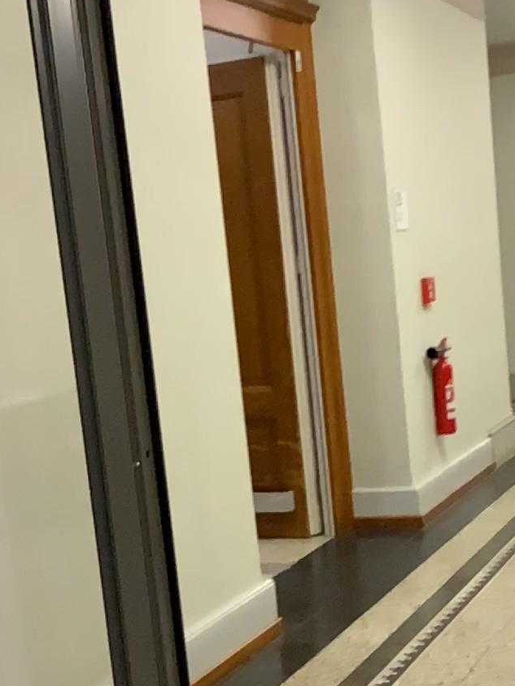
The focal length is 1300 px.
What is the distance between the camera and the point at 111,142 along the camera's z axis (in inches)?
84.7

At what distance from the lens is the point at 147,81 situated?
438cm

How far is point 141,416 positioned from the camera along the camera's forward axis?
7.21 ft

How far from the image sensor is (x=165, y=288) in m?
4.36

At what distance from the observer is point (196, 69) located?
4.64 meters
